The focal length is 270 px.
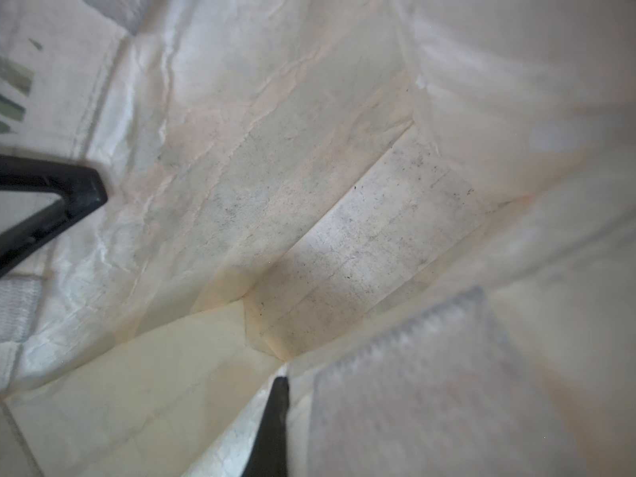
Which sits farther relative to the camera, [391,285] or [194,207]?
[391,285]

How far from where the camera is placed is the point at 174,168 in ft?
0.453

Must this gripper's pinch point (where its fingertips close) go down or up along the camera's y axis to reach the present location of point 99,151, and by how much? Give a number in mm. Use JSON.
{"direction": "up", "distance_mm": 85}

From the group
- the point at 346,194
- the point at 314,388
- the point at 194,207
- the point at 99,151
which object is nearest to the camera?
the point at 314,388

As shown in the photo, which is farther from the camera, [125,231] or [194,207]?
[194,207]

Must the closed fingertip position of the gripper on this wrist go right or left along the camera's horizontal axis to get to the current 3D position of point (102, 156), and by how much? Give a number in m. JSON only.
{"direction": "left", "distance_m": 0.083}

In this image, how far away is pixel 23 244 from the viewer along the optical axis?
9.7 cm

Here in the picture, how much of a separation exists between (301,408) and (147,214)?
127 mm

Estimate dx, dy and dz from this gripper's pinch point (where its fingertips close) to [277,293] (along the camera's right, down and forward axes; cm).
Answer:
(-4.2, 1.5, 24.2)

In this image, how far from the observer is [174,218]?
0.533 feet

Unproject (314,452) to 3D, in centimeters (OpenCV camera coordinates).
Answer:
(-0.1, 4.7, 6.2)

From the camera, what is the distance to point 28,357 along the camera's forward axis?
0.137 m

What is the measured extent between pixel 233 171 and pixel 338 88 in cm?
9.0

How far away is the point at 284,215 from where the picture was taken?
257 millimetres

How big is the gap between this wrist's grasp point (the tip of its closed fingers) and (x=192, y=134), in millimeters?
122

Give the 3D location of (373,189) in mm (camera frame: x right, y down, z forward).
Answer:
(61, -51, 308)

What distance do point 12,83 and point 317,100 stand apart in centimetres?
14.9

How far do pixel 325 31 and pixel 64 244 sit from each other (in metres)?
0.169

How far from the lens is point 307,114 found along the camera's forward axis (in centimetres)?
18.4

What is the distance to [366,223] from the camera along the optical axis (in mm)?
312

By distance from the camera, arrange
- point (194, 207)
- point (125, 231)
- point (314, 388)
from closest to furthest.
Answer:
point (314, 388)
point (125, 231)
point (194, 207)

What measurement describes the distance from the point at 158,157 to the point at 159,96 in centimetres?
2.9

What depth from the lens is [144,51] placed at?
9.7cm

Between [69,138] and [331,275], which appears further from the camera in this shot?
[331,275]

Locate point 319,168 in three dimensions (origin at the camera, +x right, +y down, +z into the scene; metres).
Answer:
(0.000, -0.060, 0.248)

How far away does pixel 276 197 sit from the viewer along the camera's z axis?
9.01 inches

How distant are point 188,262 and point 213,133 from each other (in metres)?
0.103
